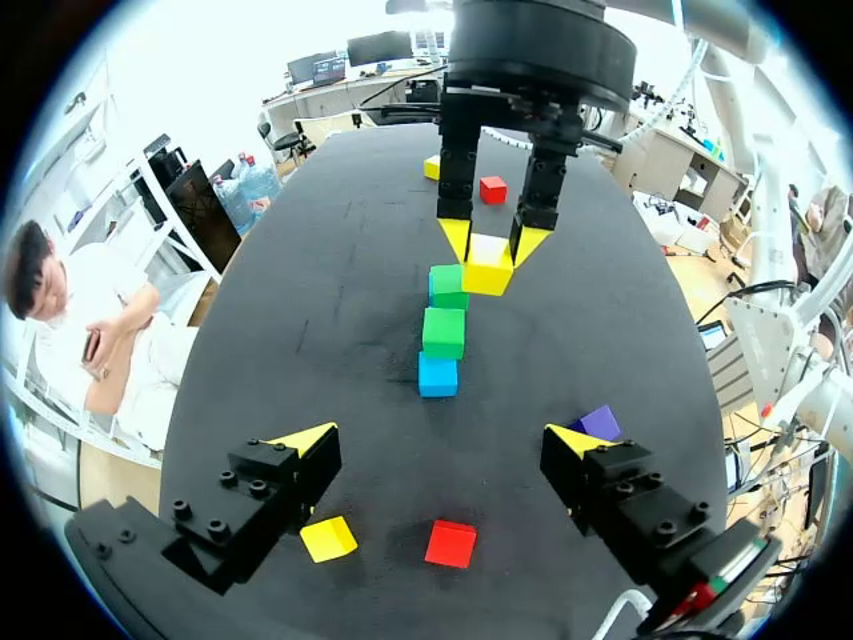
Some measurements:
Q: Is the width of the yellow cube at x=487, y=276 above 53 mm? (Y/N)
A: N
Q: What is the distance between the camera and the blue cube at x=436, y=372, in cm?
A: 21.8 cm or so.
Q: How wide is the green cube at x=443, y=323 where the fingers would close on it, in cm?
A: About 3.0 cm.
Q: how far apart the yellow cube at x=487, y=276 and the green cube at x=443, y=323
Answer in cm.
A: It comes to 4.9 cm.
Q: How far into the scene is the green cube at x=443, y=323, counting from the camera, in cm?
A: 20.9 cm or so.
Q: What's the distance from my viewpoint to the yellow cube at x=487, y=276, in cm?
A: Somewhere near 18.6 cm.
